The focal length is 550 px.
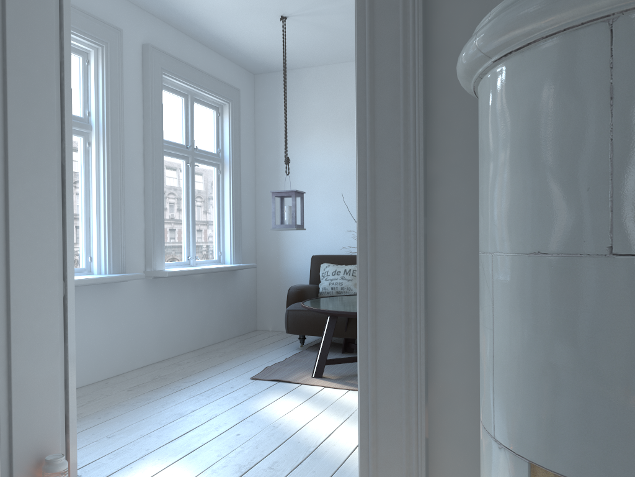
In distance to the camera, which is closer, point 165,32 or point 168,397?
point 168,397

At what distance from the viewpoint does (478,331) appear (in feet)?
4.48

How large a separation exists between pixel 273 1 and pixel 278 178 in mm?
2080

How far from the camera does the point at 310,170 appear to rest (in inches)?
229

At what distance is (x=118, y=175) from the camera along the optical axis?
3.99m

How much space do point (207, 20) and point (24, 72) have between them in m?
2.85

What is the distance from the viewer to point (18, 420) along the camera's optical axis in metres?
1.97

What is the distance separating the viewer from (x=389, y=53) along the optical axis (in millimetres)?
1385

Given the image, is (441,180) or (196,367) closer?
(441,180)

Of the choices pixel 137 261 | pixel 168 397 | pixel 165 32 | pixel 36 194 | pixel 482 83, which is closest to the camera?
pixel 482 83

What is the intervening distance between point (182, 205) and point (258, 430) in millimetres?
2647

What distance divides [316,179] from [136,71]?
85.4 inches

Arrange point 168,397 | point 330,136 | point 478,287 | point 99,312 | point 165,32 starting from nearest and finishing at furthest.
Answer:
point 478,287 → point 168,397 → point 99,312 → point 165,32 → point 330,136

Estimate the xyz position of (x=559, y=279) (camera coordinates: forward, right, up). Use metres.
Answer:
(0.79, 0.35, -0.04)

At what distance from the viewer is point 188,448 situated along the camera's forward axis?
2.60 meters

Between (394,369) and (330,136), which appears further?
(330,136)

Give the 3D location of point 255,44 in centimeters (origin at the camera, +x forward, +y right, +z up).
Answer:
(513, -58, 190)

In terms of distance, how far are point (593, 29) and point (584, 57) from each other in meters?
0.04

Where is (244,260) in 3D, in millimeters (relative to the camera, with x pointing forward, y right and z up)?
(5835, -773, -126)

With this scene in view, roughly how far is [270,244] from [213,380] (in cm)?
235

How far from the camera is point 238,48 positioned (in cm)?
524

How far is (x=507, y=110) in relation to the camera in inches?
34.7

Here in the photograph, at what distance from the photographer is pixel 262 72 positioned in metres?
5.97
